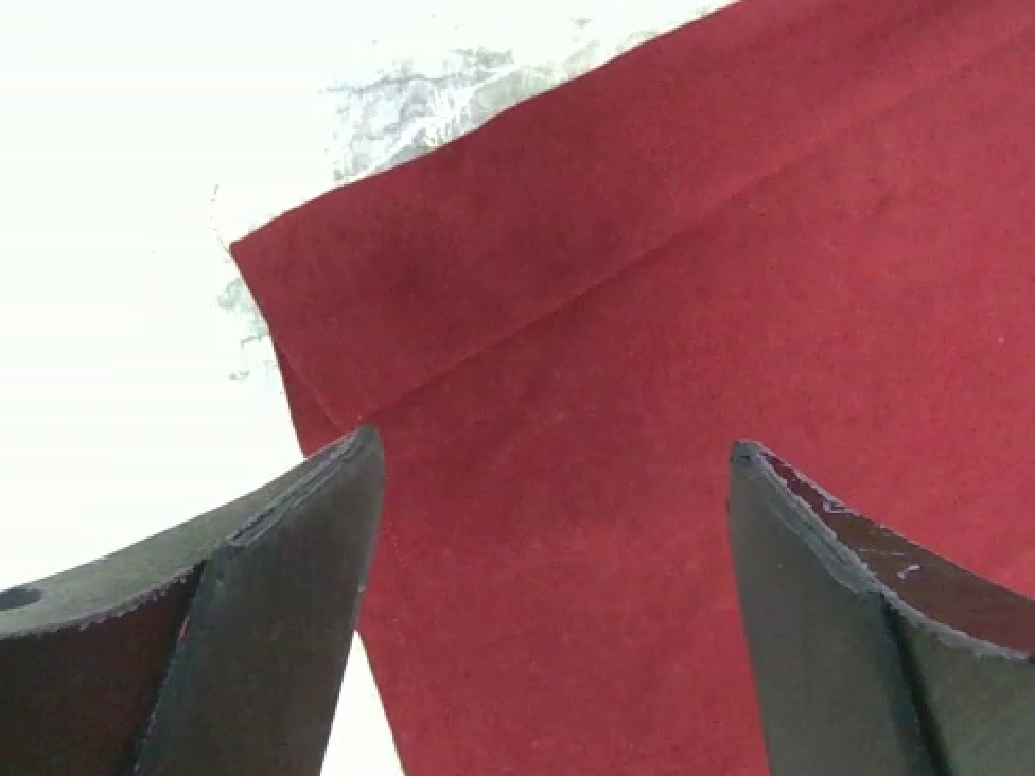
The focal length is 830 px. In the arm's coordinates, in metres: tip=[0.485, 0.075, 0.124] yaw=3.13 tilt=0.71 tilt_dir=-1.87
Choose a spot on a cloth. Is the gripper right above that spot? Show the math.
Cloth: pixel (910, 223)
Spot straight below the gripper: (484, 348)
Offset right in the picture ~ 0.143 m
Offset up in the picture ~ 0.037 m
Picture right, in the arm's axes = (cos(yaw), sin(yaw)) = (cos(3.13), sin(3.13)) = (-1.000, 0.012)
Picture up, in the arm's axes = (-sin(yaw), cos(yaw)) = (-0.012, -1.000)
Move = offset right * picture right + offset up * picture up = 0.143 * (-1.000, 0.012) + 0.037 * (-0.012, -1.000) = (-0.143, -0.035) m
New position = tip + move = (0.485, 0.075) + (-0.143, -0.035) = (0.342, 0.040) m
Distance to move = sqrt((-0.143)**2 + (-0.035)**2) = 0.147 m
Lined up (within 0.02 m)? 0.147 >= 0.02, so no
